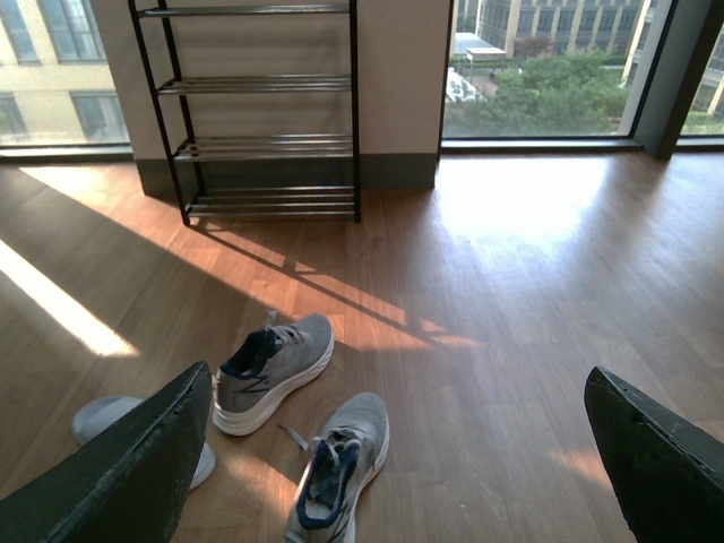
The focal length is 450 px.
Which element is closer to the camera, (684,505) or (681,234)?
(684,505)

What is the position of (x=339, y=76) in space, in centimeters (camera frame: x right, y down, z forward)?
(-6.3, -56.3, 125.8)

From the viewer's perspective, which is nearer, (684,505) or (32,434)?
(684,505)

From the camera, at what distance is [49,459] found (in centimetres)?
65.2

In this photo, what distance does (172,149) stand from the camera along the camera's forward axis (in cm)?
139.5

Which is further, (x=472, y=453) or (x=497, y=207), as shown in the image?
(x=497, y=207)

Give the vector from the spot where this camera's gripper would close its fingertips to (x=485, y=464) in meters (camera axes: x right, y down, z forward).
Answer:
(0.172, 0.251, 0.554)

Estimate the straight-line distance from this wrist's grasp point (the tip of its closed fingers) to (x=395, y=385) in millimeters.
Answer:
693

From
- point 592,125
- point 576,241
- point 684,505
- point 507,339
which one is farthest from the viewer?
point 592,125

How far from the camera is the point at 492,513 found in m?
0.59

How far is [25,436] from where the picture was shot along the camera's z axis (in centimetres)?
68.5

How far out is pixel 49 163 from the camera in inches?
68.09

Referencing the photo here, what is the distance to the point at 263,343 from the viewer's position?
2.261 feet

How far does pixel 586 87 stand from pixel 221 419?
1.77 metres

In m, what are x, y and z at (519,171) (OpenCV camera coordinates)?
(0.561, -0.376, 1.600)

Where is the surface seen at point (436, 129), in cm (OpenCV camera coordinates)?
(22.5, -45.1, 137.6)

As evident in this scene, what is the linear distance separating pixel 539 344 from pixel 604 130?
134.8 cm

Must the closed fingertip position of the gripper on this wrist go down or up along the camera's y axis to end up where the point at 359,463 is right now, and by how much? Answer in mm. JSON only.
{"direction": "down", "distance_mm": 215}

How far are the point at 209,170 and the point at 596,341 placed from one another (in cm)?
121.4

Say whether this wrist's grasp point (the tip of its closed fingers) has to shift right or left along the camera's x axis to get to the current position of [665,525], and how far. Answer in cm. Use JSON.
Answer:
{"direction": "right", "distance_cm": 4.4}

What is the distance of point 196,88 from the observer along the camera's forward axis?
124.0 cm

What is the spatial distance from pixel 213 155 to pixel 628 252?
119.8cm

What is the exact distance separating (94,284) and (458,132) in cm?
141.6

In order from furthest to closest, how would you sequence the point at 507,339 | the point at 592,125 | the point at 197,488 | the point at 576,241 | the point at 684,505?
the point at 592,125
the point at 576,241
the point at 507,339
the point at 197,488
the point at 684,505

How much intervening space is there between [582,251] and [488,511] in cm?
75.1

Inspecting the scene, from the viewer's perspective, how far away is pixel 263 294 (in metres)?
0.98

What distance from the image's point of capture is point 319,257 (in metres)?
1.11
